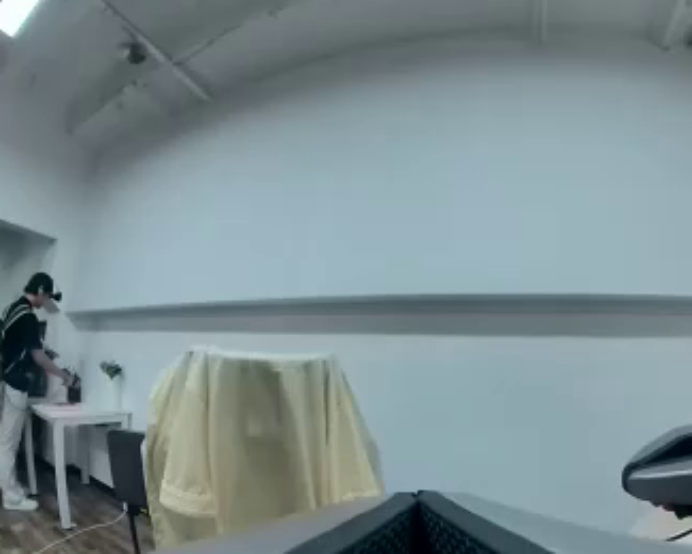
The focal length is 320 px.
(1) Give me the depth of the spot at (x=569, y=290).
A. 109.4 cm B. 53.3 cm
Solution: A. 109.4 cm
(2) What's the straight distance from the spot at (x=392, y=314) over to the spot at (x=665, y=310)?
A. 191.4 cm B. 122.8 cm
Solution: B. 122.8 cm
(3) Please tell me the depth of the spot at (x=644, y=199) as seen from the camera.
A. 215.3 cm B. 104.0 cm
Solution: B. 104.0 cm
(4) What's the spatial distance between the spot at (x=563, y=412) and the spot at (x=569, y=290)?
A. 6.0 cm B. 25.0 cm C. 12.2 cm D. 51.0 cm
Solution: D. 51.0 cm
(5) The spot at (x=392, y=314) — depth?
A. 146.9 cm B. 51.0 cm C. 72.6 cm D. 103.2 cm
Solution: A. 146.9 cm
